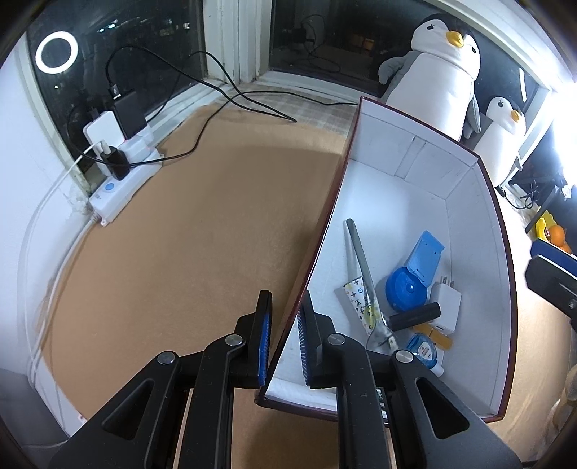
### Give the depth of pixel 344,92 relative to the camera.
Roughly 16.1 in.

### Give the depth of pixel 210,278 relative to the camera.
Roughly 8.0 in.

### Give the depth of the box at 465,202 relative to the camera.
Roughly 8.8 in.

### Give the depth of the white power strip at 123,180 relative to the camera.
Roughly 8.9 in.

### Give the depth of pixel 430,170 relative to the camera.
Roughly 10.3 in.

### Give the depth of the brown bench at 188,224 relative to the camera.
Roughly 9.1 in.

